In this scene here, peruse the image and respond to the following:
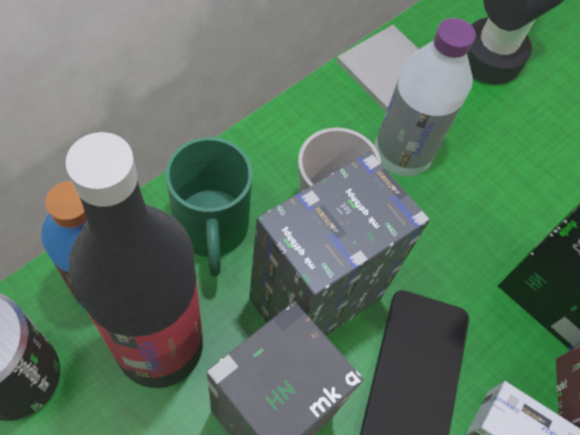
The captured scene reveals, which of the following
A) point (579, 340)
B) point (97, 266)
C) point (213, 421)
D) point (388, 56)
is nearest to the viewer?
point (97, 266)

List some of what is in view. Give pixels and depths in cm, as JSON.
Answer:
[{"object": "box", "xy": [280, 385], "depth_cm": 41.5}, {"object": "phone", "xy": [415, 377], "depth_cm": 56.0}, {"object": "bottle", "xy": [427, 99], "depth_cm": 55.5}]

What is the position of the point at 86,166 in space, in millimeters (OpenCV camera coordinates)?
(-92, -23, 292)

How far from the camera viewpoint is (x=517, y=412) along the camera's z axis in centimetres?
52.4

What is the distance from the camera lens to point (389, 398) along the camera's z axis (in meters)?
0.55

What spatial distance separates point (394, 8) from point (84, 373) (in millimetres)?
1252

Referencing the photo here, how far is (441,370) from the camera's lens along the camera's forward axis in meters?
0.56

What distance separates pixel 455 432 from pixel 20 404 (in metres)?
0.35

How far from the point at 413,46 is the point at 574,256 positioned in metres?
0.32

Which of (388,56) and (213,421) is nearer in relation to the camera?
(213,421)

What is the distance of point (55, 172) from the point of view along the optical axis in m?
1.07

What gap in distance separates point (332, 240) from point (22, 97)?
2.074ft

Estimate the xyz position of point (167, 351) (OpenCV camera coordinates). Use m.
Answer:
(-0.087, 0.095, 0.459)

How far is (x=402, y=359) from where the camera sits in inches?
22.31

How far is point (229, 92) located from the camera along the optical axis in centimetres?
128.5

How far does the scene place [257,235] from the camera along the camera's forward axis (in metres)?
0.46

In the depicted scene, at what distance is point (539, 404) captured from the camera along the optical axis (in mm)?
528
